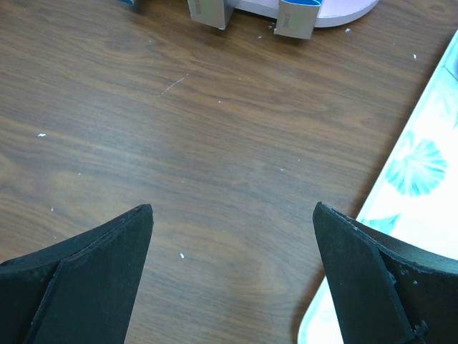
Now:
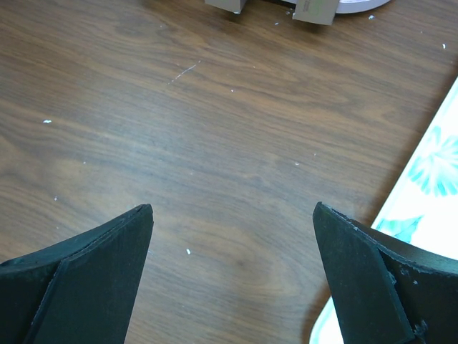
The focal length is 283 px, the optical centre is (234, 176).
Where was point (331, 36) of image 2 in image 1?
[311, 48]
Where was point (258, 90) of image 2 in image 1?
[244, 101]
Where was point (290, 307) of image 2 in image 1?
[279, 305]
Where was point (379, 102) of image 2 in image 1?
[357, 110]
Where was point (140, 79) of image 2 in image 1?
[131, 93]
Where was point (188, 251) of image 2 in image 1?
[182, 255]
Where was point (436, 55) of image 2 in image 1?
[408, 65]
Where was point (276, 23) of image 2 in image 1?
[259, 36]
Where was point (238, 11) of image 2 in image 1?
[223, 27]
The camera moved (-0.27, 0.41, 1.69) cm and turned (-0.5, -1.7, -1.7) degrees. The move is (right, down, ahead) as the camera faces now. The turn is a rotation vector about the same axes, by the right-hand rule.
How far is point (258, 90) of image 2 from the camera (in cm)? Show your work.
In image 1: (244, 101)
Lens distortion: small
With the camera's turn undone = (244, 101) rotated by (0.5, 1.7, 1.7) degrees = (255, 99)
Parallax in y = 99 - 90 = 9 px, too small to triangulate
Depth: about 30.7 cm
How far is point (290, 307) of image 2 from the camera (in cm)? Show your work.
In image 1: (279, 305)
Lens distortion: small
With the camera's turn undone = (279, 305) rotated by (0.5, 1.7, 1.7) degrees = (284, 304)
Parallax in x = 284 - 290 = -6 px, too small to triangulate
Depth: about 26.2 cm
